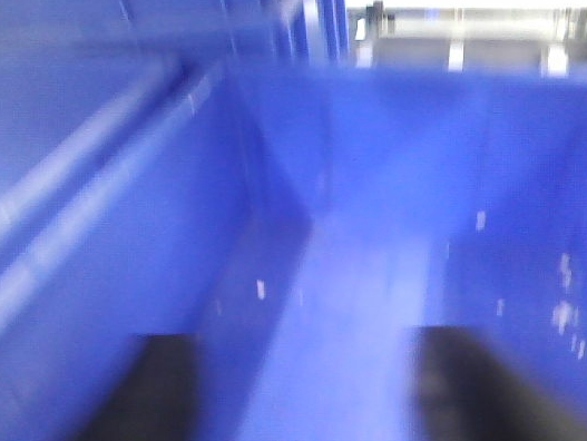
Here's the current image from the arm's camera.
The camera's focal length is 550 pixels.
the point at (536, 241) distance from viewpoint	500mm
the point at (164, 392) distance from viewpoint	96mm
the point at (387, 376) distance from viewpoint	413mm
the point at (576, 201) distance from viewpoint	461mm
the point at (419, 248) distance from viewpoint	515mm
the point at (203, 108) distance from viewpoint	441mm
